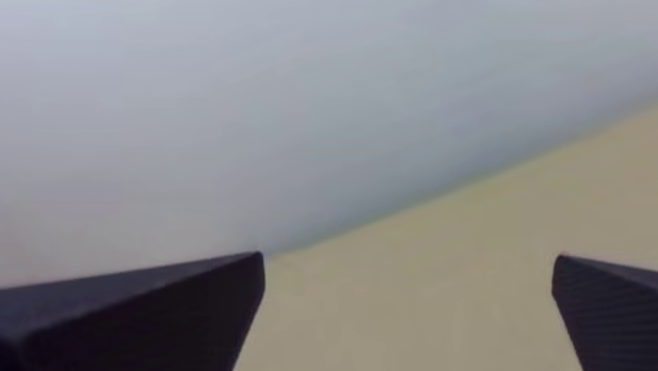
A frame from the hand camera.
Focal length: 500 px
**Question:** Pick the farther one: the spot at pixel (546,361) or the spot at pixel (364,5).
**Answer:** the spot at pixel (364,5)

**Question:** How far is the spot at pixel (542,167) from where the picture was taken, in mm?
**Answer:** 530 millimeters

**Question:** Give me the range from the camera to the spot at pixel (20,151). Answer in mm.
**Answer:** 559 millimeters

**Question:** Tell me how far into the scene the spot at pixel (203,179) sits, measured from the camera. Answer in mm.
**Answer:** 586 millimeters

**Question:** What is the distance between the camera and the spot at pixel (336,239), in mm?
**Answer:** 575 millimeters

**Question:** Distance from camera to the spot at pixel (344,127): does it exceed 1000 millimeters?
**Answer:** nope

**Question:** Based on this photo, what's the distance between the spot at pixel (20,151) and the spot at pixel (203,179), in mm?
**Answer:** 258 millimeters

